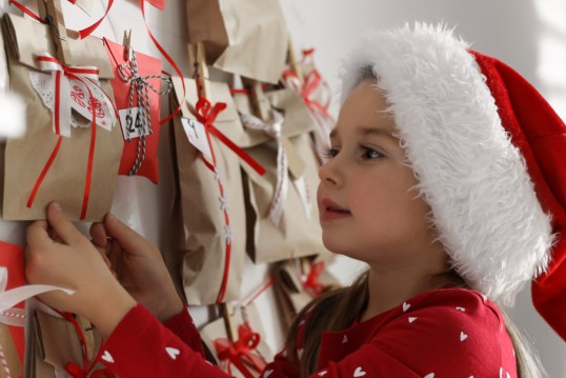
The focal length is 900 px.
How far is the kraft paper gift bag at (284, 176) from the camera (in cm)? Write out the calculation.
Edge pixels: (272, 90), (290, 259)
Physical span ≈ 23.6 cm
Span in the image = √((290 − 272)² + (259 − 90)²) = 170 px
Depth = focal length × physical span / span in the image = 900 × 23.6 / 170 = 124.9 cm
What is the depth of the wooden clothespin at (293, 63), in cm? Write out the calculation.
Edge pixels: (291, 38), (296, 78)
Physical span ≈ 5.9 cm
Span in the image = √((296 − 291)² + (78 − 38)²) = 40 px
Depth = focal length × physical span / span in the image = 900 × 5.9 / 40 = 132.8 cm
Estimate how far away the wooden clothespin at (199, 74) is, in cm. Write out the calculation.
Edge pixels: (196, 42), (204, 98)
Physical span ≈ 7.3 cm
Span in the image = √((204 − 196)² + (98 − 42)²) = 57 px
Depth = focal length × physical span / span in the image = 900 × 7.3 / 57 = 115.3 cm
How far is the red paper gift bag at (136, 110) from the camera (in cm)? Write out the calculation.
Edge pixels: (127, 42), (143, 177)
Physical span ≈ 15.2 cm
Span in the image = √((143 − 127)² + (177 − 42)²) = 136 px
Depth = focal length × physical span / span in the image = 900 × 15.2 / 136 = 100.6 cm
